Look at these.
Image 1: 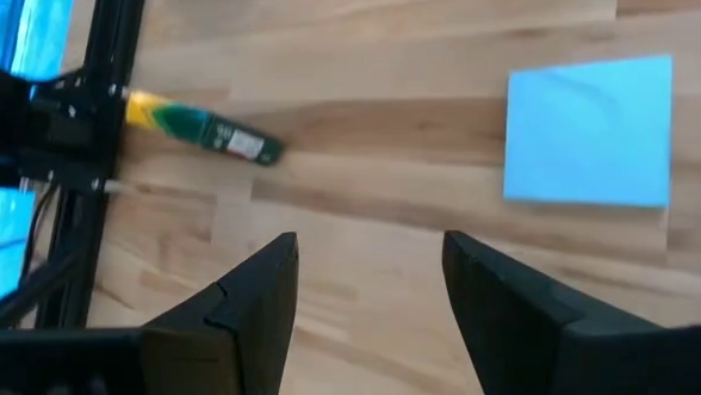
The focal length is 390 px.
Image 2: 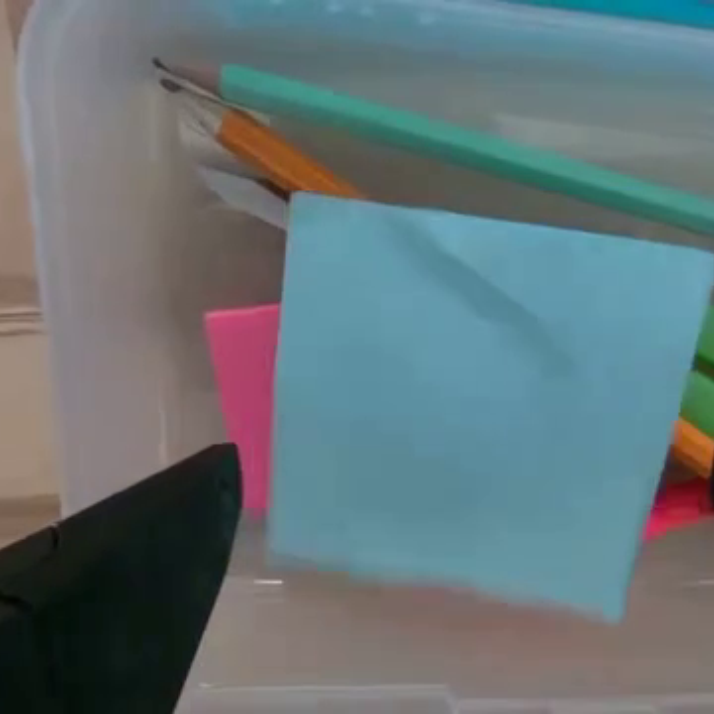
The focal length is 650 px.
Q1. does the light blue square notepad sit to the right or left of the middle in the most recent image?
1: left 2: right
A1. 2

